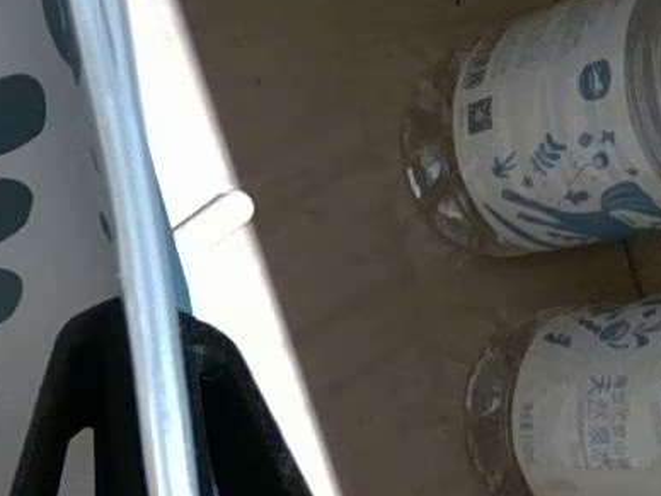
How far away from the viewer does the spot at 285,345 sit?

0.323 metres

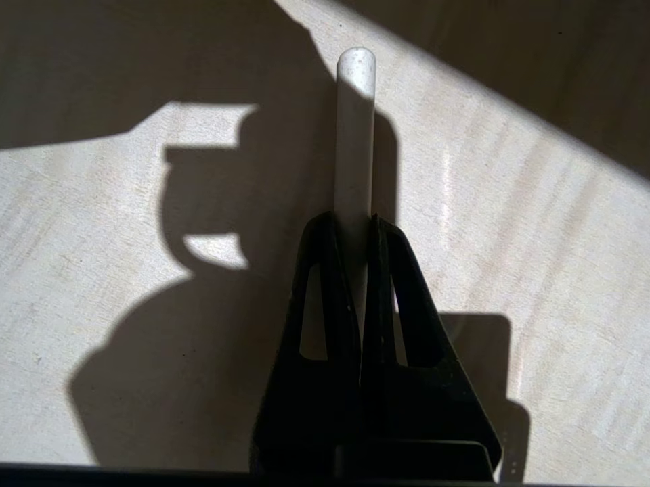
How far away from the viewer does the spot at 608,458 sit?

0.110 metres

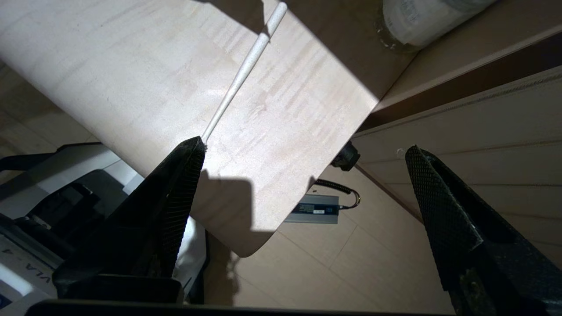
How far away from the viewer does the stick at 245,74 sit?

0.272 metres

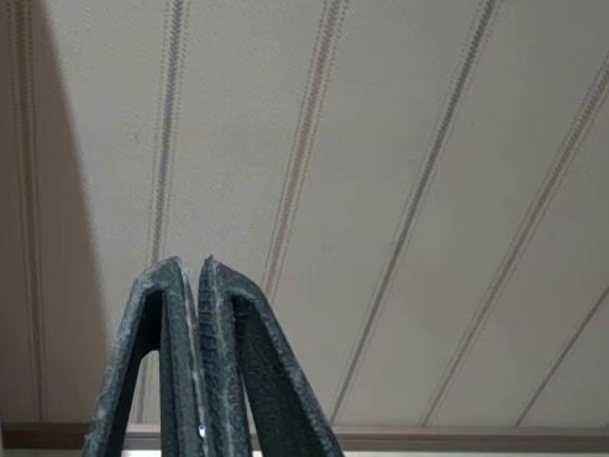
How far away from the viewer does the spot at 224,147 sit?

0.763 metres

